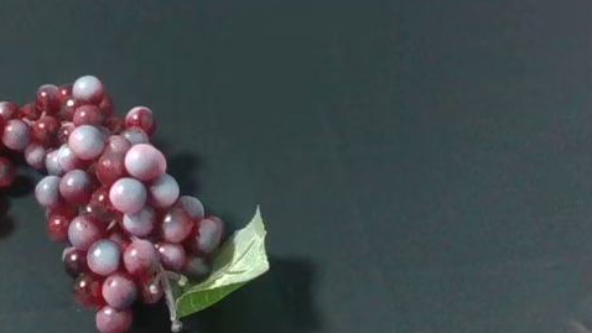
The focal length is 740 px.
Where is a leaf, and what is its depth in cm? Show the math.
Pixel: (240, 260)
Edge pixels: (191, 313), (265, 236)
Apparent size = sqrt((265 - 191)^2 + (313 - 236)^2) = 107 px
Actual size ≈ 5.6 cm
Distance = focal length * actual size / apparent size = 740 * 5.6 / 107 = 38.7 cm
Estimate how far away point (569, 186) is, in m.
0.454
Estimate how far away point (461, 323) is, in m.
0.402
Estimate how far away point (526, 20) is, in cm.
55.2
